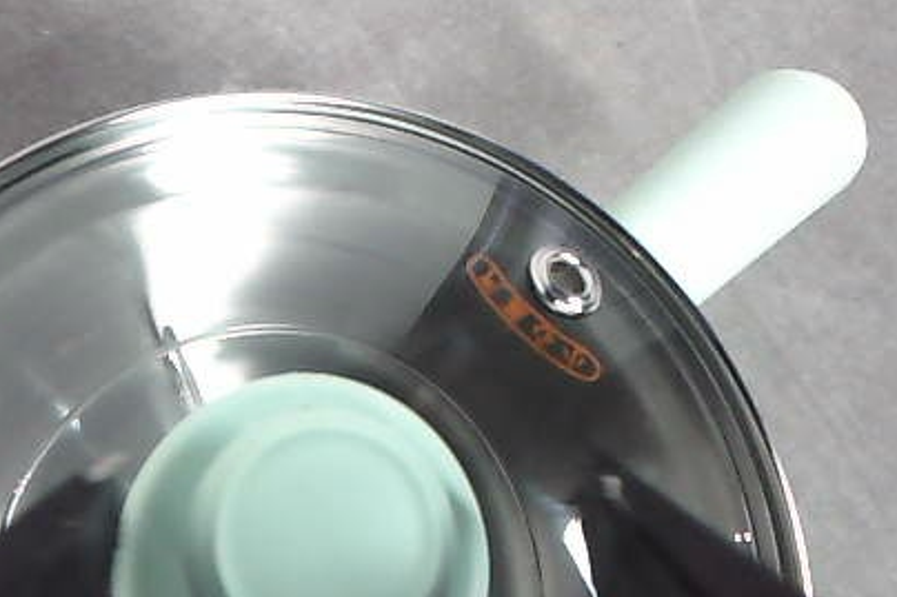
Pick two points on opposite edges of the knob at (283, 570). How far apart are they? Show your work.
Physical size ~ 4.6 cm
Edges: (116, 554), (490, 591)
Size in pixels = sqrt((490 - 116)**2 + (591 - 554)**2) = 376 px
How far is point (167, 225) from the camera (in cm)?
19.2
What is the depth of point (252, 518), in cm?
11.0
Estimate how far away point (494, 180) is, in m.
0.184
